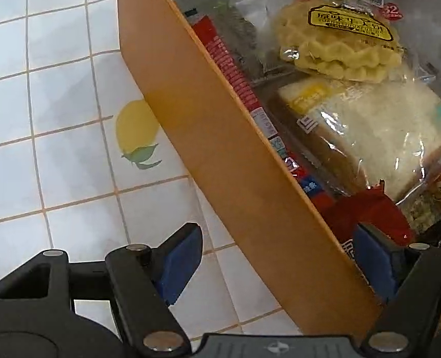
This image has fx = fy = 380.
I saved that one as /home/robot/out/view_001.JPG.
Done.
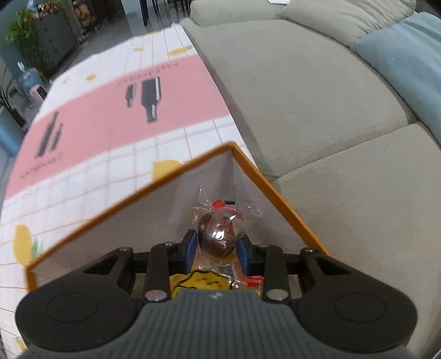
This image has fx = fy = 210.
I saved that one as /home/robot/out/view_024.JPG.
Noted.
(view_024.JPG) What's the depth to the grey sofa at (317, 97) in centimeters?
32.2
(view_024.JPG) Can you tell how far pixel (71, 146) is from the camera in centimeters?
33.3
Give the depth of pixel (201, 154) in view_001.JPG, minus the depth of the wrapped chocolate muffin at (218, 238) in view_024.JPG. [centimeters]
7.7
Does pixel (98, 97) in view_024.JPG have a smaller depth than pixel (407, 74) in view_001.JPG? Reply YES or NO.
NO
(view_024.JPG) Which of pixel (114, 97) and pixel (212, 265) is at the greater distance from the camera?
pixel (114, 97)
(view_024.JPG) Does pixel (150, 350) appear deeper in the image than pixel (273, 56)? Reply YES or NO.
NO
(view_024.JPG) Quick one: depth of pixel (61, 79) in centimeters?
57.9
